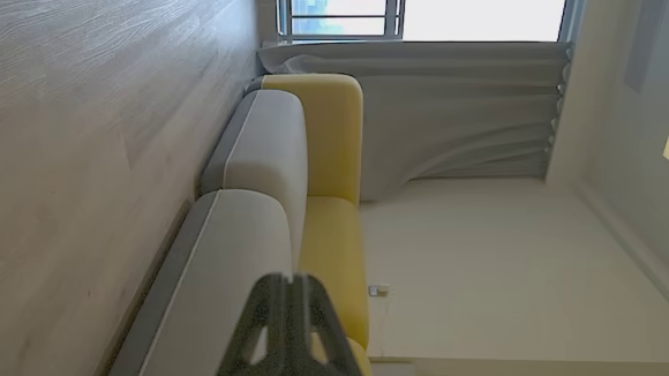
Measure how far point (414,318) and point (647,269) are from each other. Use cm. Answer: 155.7 cm
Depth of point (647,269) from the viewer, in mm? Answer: 3380 mm
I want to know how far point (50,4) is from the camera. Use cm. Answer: 99.9 cm
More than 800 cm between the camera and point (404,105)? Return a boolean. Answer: false
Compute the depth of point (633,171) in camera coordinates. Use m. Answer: 3.845 m
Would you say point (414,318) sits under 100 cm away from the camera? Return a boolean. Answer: false
